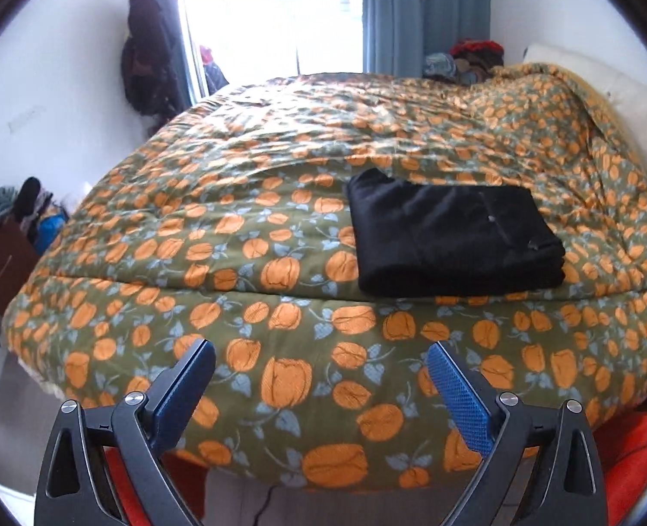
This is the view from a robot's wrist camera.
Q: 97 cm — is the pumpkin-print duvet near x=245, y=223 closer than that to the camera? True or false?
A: true
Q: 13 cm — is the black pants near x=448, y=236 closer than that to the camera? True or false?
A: false
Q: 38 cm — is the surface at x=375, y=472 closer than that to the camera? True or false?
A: true
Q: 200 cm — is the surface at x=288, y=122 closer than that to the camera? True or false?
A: true
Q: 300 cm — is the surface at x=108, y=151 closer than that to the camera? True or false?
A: true
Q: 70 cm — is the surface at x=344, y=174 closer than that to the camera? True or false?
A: true
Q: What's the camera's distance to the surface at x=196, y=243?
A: 36.2 cm
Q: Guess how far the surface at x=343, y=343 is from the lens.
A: 24.6 cm
